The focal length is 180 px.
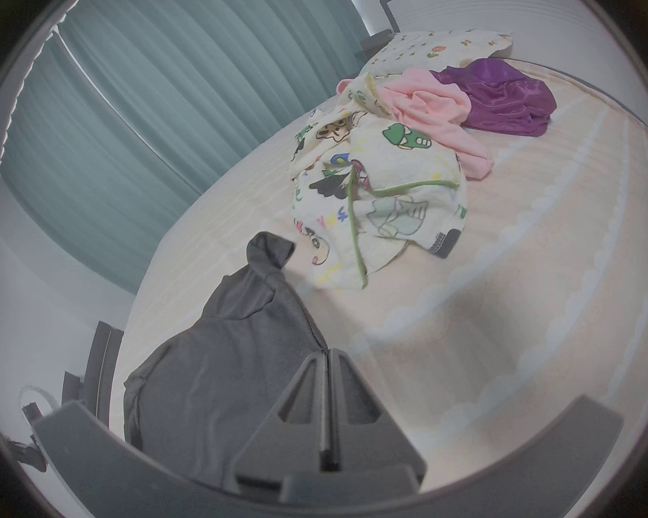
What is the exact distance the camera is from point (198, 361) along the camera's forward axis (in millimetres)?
179

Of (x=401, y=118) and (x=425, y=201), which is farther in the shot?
(x=401, y=118)

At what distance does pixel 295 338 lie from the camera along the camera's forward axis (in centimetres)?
14.4

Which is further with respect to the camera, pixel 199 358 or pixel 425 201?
pixel 199 358

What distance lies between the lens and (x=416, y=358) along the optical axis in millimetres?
105

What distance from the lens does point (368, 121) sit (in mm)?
149

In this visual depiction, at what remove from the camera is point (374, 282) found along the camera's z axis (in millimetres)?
150

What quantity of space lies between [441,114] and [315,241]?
0.594 feet

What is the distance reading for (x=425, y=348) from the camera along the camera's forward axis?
4.15 inches

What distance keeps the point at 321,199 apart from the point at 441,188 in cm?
9.8

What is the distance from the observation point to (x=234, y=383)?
143mm

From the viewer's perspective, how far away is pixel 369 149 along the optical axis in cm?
13.7

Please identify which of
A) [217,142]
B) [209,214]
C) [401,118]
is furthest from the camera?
[217,142]

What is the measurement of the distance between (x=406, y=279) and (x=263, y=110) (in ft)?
4.62

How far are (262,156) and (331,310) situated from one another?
2.367 ft

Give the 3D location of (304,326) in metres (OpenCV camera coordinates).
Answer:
(-0.016, 0.054, 0.141)

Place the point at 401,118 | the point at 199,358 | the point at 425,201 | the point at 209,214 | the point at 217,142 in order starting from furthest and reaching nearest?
the point at 217,142 > the point at 209,214 > the point at 199,358 > the point at 401,118 > the point at 425,201

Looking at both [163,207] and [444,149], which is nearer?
[444,149]

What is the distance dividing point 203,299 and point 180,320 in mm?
85

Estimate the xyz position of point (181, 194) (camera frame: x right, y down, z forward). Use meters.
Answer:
(-1.130, -0.510, 1.179)

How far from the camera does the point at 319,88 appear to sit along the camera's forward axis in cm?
99.3

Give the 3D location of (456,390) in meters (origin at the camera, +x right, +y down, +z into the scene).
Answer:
(0.081, 0.080, 0.082)

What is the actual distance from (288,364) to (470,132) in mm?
358
